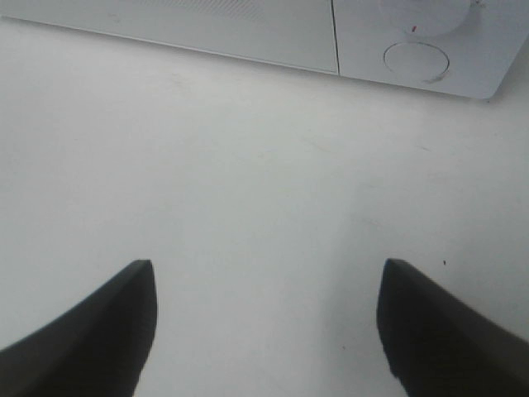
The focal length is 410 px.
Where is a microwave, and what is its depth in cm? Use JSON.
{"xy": [456, 47], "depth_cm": 21.5}
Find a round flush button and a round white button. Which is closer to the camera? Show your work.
Round flush button: at (416, 61), depth ≈ 23.6 cm
Round white button: at (426, 18), depth ≈ 18.0 cm
Comparison: 18.0 < 23.6
Closer: round white button
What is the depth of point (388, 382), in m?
0.228
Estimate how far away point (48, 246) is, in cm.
30.0
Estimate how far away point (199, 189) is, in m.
0.290
